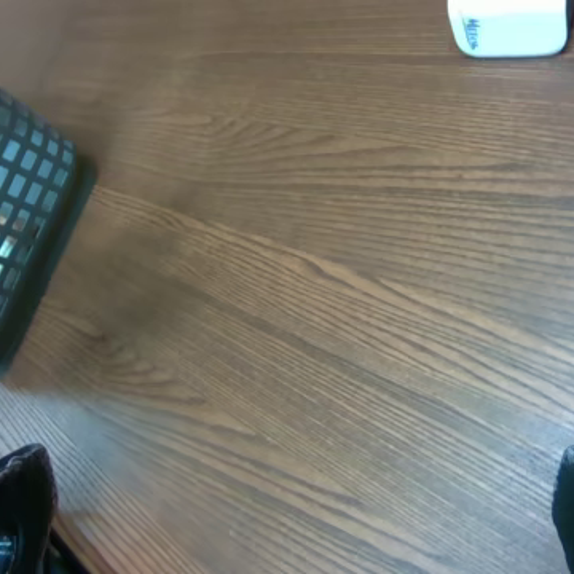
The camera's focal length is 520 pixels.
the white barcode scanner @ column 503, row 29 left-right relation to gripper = right
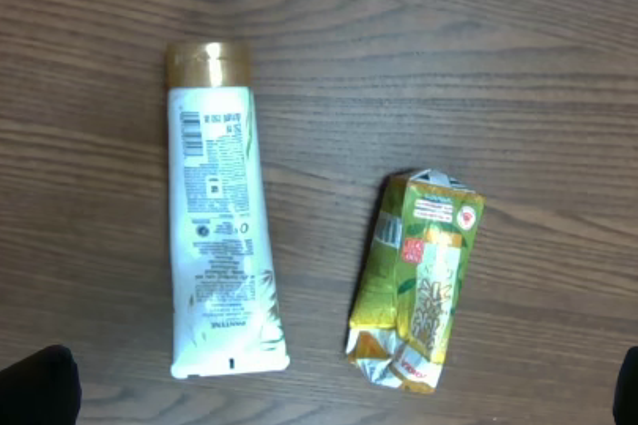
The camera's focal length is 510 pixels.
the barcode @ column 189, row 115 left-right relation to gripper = left
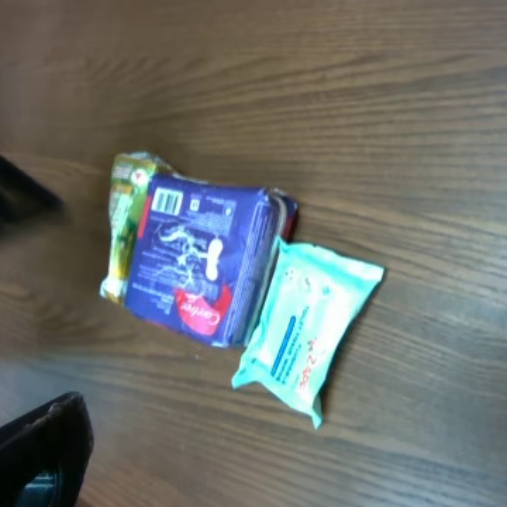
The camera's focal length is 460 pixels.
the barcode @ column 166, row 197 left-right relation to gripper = left
